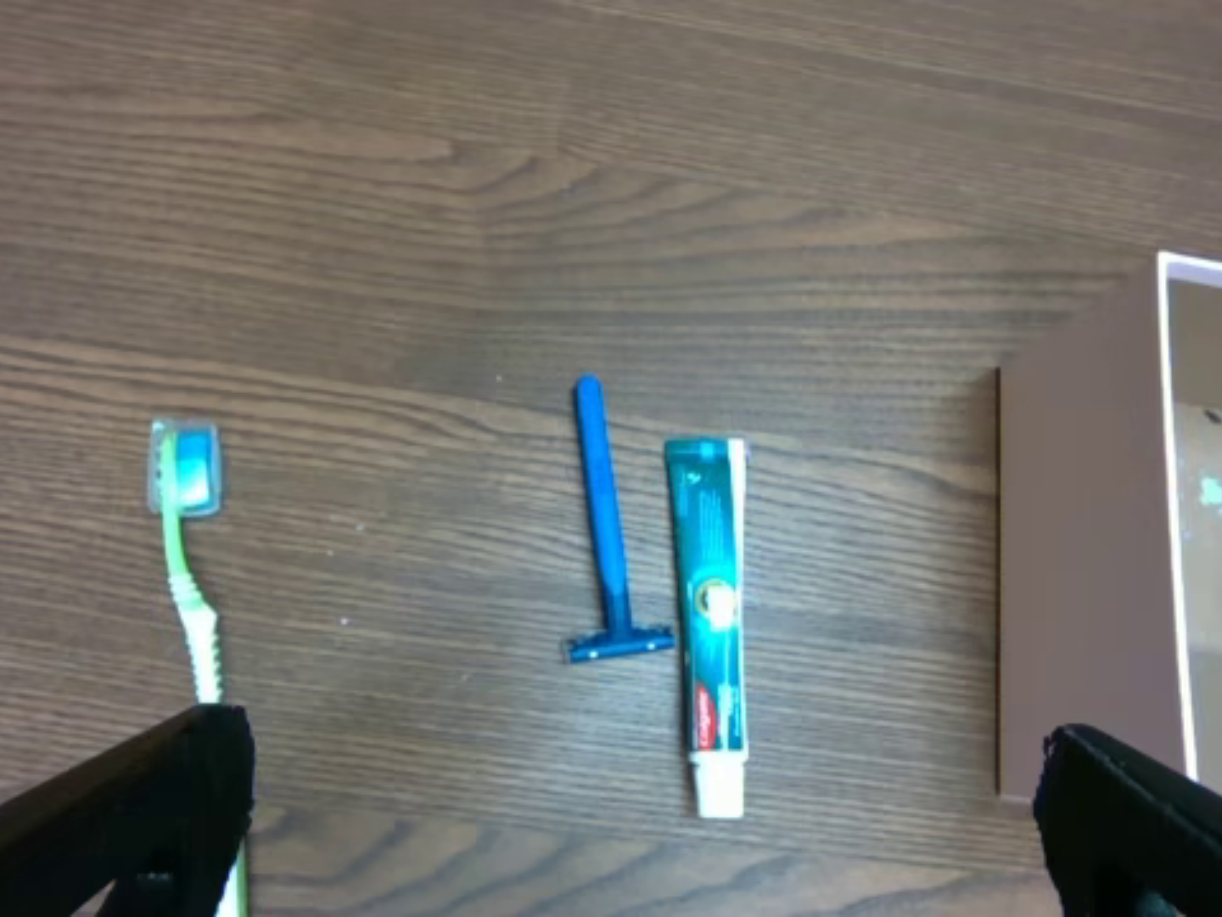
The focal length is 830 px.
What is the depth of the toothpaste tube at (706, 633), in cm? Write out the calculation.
Real size ≈ 14.2 cm
Opposite edges: (705, 439), (708, 816)
Apparent size = sqrt((708 - 705)^2 + (816 - 439)^2) = 377 px
Depth = focal length * real size / apparent size = 830 * 14.2 / 377 = 31.3 cm
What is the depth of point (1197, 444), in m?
0.376
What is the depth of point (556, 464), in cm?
33.6
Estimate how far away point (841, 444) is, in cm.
35.5
